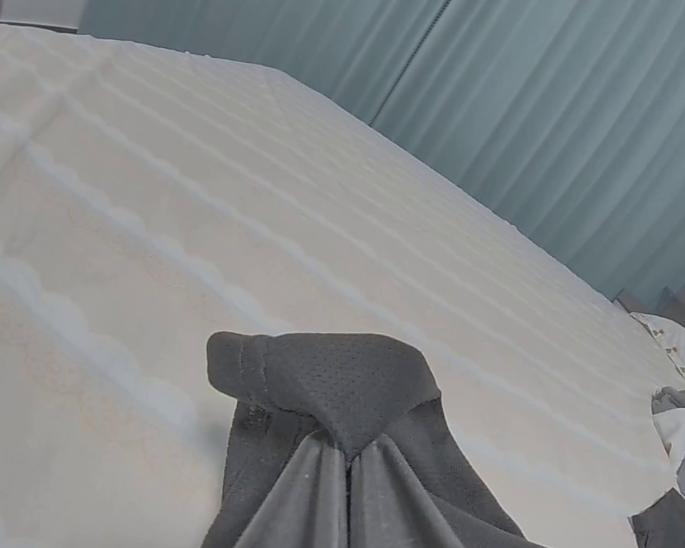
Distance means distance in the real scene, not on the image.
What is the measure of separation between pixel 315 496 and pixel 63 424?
10.0cm

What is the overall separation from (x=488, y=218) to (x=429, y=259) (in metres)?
0.58

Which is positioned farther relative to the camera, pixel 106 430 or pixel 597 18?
pixel 597 18

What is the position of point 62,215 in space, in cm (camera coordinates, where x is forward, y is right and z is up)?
(17.6, -15.6, 3.0)

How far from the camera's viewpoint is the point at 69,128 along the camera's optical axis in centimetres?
23.8

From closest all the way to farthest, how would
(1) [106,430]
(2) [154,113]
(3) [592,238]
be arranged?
(1) [106,430] → (2) [154,113] → (3) [592,238]

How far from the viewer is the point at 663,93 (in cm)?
103.9

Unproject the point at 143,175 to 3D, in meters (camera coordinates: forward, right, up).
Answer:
(0.249, -0.148, 0.071)

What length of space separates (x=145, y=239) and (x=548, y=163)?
1444mm

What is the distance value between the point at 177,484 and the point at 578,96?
1.56 metres

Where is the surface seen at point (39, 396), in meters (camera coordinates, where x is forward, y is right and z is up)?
(0.109, -0.109, -0.046)

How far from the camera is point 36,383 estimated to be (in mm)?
111

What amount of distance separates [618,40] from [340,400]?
1630mm

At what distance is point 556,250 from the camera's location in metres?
1.39

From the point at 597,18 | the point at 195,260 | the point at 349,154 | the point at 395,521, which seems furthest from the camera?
the point at 597,18

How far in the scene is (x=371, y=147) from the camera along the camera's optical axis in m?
0.81

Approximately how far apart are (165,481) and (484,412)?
211 millimetres

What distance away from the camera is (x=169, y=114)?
0.36 metres

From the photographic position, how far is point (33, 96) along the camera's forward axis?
23.9 centimetres

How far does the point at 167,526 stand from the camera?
0.10 metres

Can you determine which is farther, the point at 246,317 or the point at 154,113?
the point at 154,113

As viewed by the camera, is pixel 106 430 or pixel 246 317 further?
pixel 246 317

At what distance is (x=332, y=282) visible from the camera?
275 millimetres
